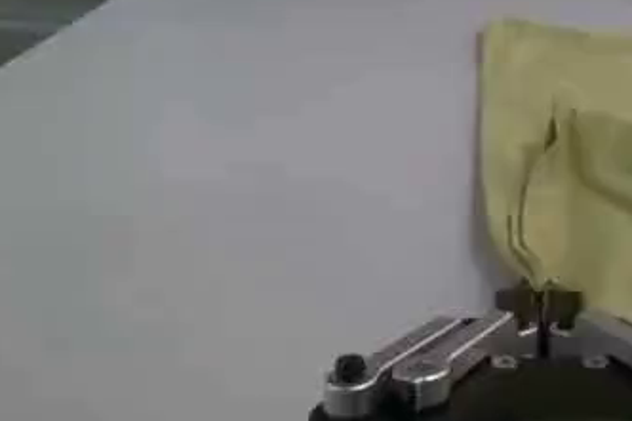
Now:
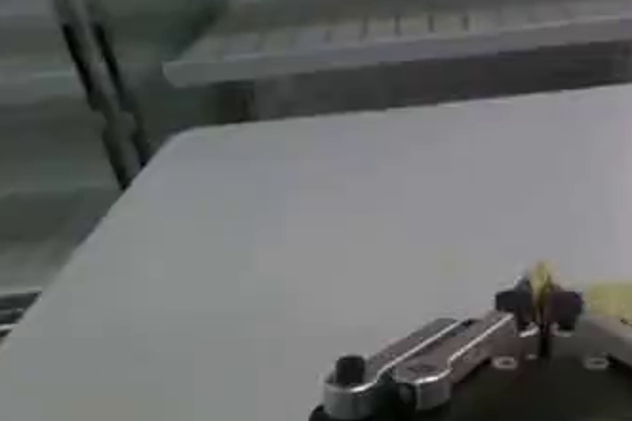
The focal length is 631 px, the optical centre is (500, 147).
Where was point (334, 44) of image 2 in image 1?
out of view
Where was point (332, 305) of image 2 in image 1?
[299, 152]
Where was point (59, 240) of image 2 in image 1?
hidden
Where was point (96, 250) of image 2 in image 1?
[51, 52]
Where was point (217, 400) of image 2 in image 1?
[137, 226]
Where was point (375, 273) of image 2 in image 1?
[358, 129]
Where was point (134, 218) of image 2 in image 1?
[104, 30]
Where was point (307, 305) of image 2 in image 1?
[270, 147]
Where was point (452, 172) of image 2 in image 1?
[470, 47]
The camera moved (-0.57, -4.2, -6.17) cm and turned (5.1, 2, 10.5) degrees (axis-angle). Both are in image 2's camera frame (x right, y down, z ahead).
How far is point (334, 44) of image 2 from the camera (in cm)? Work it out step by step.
Same point in image 1: out of view, so can't triangulate
Depth by eye: about 101.0 cm
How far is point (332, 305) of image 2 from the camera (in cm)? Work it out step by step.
Same point in image 1: (299, 152)
Lens distortion: small
With the camera's turn undone = (299, 152) rotated by (-5.1, -2, -10.5) degrees = (283, 248)
Parallax in y = 248 - 305 = -57 px
Pixels from centre = 248 - 147 = 101 px
Depth = (focal length * move down - pixels from centre * move ahead) / parallax = (631 * (-4.2) - 101 * (-6.17)) / (-57) = (-2650.2 - (-623.17)) / (-57) = -2027.03 / (-57) = 35.6 cm
